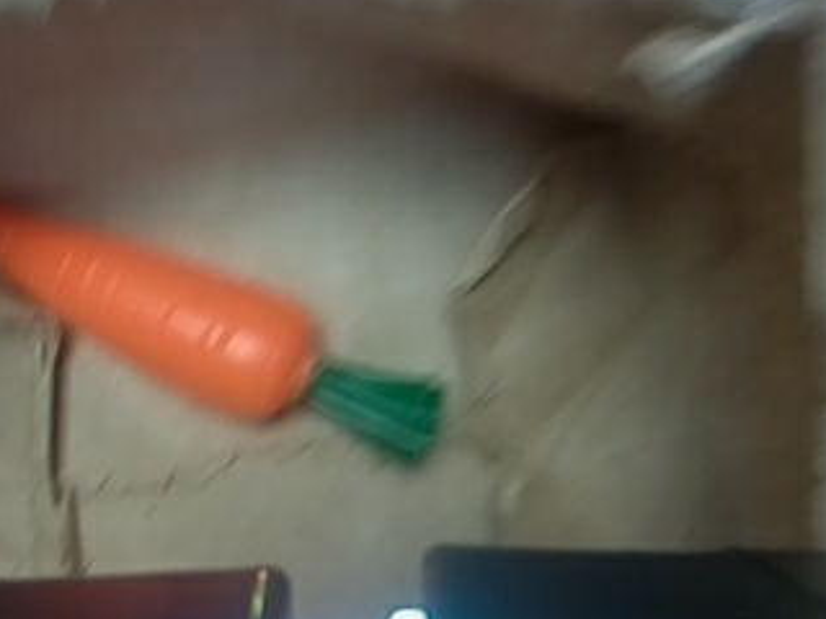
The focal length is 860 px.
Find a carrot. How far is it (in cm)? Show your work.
Location: (228, 341)
Edge pixels: (160, 378), (204, 270)
Size in the image = sqrt((204 - 160)**2 + (378 - 270)**2) = 117 px
True size ~ 2.7 cm
Distance from the camera = focal length * true size / size in the image = 860 * 2.7 / 117 = 19.8 cm
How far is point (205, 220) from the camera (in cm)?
21.5
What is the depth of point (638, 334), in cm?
21.0
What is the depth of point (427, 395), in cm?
19.3
